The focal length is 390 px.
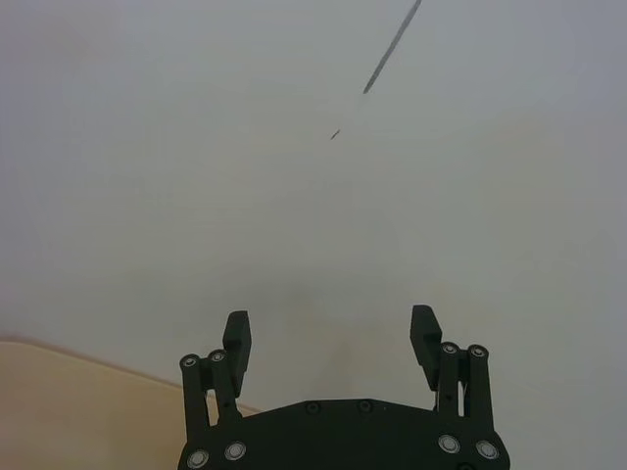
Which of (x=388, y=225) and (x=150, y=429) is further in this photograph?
(x=150, y=429)

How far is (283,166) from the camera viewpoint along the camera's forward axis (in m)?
0.209

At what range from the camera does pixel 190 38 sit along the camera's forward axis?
0.614 ft

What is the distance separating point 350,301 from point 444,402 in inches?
4.53

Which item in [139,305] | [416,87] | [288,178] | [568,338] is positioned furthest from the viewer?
[139,305]

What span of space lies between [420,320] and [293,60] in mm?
134

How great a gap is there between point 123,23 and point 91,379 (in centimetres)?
22.4

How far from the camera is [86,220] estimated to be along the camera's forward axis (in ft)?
0.778

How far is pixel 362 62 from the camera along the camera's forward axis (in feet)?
0.594

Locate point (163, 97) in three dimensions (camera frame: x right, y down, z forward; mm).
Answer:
(-80, -72, 200)

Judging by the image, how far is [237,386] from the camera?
13.7cm

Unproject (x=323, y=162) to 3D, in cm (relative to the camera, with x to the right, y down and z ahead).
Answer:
(0.4, -3.9, 20.5)

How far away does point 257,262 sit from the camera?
0.779 ft

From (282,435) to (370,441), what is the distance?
0.024 metres

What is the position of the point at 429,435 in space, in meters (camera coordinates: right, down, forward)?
(0.031, 0.054, 0.104)

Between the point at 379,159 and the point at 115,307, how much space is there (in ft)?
0.669

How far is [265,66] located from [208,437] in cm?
16.2

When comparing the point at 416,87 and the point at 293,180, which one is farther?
the point at 293,180

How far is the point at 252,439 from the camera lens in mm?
103

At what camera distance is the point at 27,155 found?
0.222 meters

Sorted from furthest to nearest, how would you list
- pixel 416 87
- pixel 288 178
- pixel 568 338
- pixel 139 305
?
pixel 139 305 → pixel 568 338 → pixel 288 178 → pixel 416 87

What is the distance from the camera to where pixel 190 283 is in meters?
0.249

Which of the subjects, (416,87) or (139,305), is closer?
(416,87)
